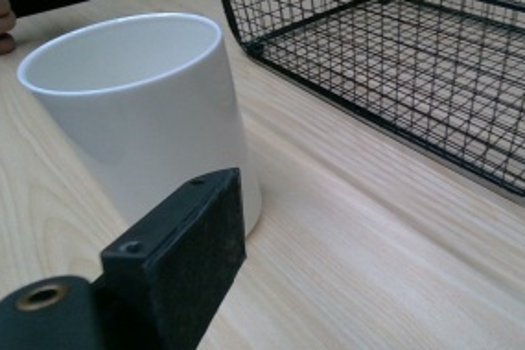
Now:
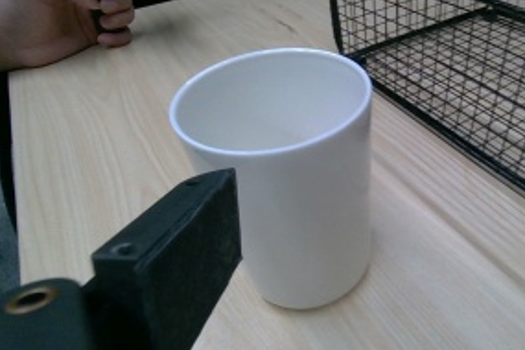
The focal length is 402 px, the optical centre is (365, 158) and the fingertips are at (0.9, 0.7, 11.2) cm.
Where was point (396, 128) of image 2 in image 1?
[293, 101]
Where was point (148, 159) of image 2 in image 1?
[36, 156]
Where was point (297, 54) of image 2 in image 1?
[156, 20]
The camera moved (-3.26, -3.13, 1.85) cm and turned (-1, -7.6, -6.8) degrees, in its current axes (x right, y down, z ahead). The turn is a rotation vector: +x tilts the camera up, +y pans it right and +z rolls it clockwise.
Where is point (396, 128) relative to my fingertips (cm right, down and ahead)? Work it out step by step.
Match in image 1: (293, 101)
Lens distortion: small
Corrected for the turn = (293, 101) rotated by (1, 7.6, 6.8) degrees = (354, 90)
Disparity in x = 354 − 396 = -42 px
Pixels from centre = 354 − 365 = -11 px
Depth = (focal length × move right − pixels from centre × move ahead) / disparity = (402 × (-3.26) − (-11) × 1.85) / (-42) = (-1310.52 − (-20.35)) / (-42) = -1290.17 / (-42) = 30.7 cm
Right of the camera = (x − centre x) × depth / focal length = (396 − 365) × 30.7 / 402 = 2.4 cm
Down from the camera = (y − centre y) × depth / focal length = (128 − 158) × 30.7 / 402 = -2.3 cm
From the fingertips = (right, down, depth) − fingertips = (2.4, -2.3, 30.7) − (0.9, 0.7, 11.2) = (1.5, -3.0, 19.5) cm
If I closed now, would that point be between the fingertips? no
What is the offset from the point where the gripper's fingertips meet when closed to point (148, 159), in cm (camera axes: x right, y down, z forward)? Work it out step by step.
Match in image 1: (36, 156)
Lens distortion: small
Corrected for the turn = (36, 156) rotated by (1, 7.6, 6.8) degrees = (119, 117)
Disparity in y = 117 − 159 = -42 px
Pixels from centre = 117 − 158 = -41 px
Depth = (focal length × move down − pixels from centre × move ahead) / disparity = (402 × (-3.13) − (-41) × 1.85) / (-42) = (-1258.26 − (-75.85)) / (-42) = -1182.41 / (-42) = 28.2 cm
Right of the camera = (x − centre x) × depth / focal length = (148 − 365) × 28.2 / 402 = -15.2 cm
Down from the camera = (y − centre y) × depth / focal length = (159 − 158) × 28.2 / 402 = 0.1 cm
From the fingertips = (right, down, depth) − fingertips = (-15.2, 0.1, 28.2) − (0.9, 0.7, 11.2) = (-16.1, -0.6, 17.0) cm
If I closed now, would that point be between the fingertips? no
